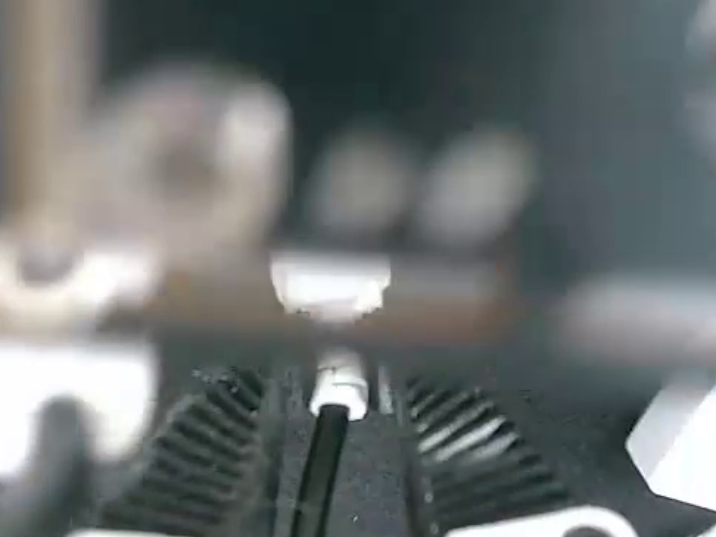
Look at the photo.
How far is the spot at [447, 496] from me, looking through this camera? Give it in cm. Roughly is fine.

Approx. 9 centimeters

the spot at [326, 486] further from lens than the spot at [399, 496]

No

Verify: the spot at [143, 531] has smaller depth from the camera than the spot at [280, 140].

Yes

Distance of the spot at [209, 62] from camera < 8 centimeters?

No

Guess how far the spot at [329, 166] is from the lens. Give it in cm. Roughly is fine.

Approx. 14 centimeters

